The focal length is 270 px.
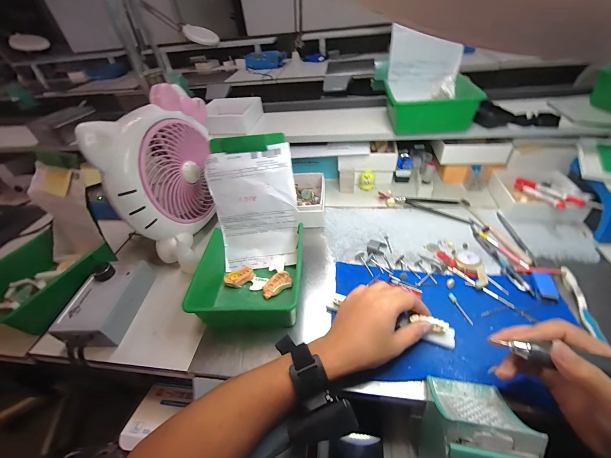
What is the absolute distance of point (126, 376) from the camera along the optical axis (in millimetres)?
956

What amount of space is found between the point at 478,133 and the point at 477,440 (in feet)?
1.643

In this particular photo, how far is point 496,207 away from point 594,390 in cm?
39.7

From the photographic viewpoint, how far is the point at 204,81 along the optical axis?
1.777 metres

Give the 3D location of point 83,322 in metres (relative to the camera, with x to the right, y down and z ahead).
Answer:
(-0.311, 0.130, 0.373)

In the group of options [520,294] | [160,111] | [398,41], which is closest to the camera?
[520,294]

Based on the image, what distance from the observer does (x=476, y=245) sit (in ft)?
1.512

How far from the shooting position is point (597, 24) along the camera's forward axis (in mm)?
128

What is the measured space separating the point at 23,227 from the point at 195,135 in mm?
504

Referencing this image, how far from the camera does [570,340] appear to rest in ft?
0.810

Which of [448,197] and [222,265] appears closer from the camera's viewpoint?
[222,265]

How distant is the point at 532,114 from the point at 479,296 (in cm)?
37.7

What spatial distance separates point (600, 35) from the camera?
0.129m

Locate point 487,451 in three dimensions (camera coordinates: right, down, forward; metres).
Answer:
(0.156, 0.190, 0.228)

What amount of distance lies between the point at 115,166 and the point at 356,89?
132.6 cm

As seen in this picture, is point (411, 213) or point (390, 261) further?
point (411, 213)

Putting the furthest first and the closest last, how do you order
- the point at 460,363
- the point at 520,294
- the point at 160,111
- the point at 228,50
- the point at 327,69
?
1. the point at 228,50
2. the point at 327,69
3. the point at 160,111
4. the point at 520,294
5. the point at 460,363

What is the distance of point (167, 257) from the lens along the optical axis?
0.481 meters

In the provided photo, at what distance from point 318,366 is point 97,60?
2781mm

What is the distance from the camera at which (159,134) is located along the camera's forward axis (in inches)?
17.59

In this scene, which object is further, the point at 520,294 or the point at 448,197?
the point at 448,197

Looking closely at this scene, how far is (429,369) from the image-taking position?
331 millimetres

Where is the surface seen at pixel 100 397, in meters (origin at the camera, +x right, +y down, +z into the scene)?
(-0.712, 0.585, 0.928)
